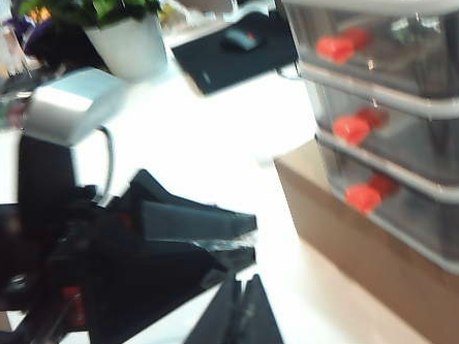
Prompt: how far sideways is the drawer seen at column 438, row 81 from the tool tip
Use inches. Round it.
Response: 3 inches right

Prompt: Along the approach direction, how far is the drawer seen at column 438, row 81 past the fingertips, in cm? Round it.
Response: 13 centimeters

